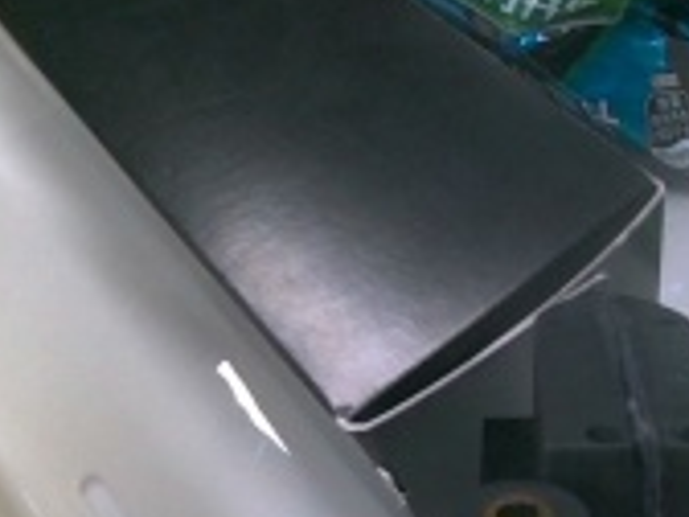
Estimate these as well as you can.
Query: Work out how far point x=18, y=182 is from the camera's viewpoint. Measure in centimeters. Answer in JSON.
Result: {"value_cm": 21.4}
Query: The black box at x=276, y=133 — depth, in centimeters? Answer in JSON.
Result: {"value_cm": 12.5}
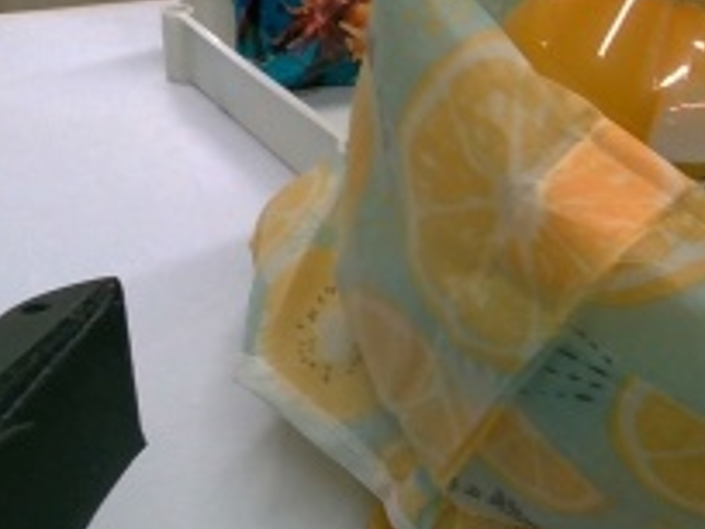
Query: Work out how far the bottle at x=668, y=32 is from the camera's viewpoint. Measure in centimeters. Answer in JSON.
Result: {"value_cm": 12.6}
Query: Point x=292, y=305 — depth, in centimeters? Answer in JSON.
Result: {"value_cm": 19.2}
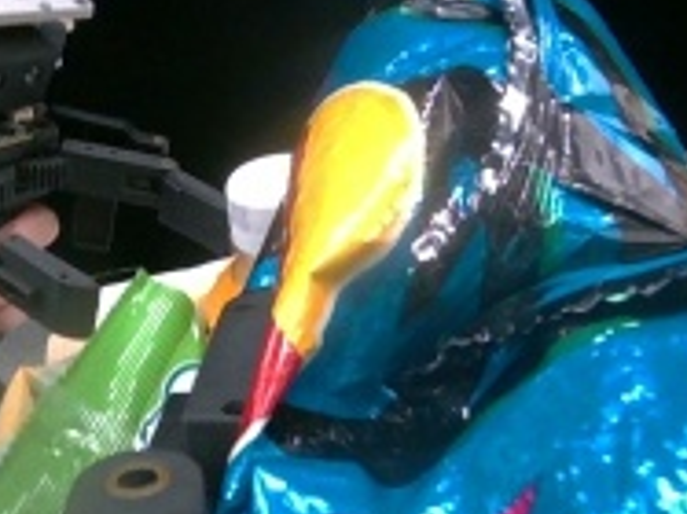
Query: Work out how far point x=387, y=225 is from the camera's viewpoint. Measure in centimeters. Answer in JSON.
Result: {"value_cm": 8.0}
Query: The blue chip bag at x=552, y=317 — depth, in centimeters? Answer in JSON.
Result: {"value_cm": 7.4}
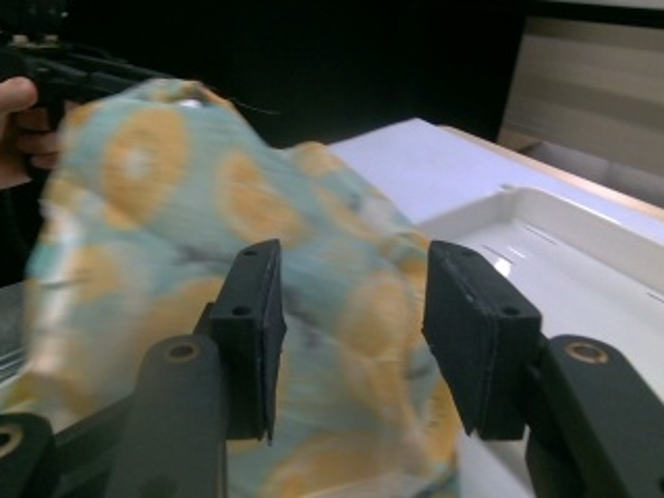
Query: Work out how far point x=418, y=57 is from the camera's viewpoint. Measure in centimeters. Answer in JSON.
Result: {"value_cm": 148.8}
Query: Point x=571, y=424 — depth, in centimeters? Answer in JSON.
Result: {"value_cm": 5.8}
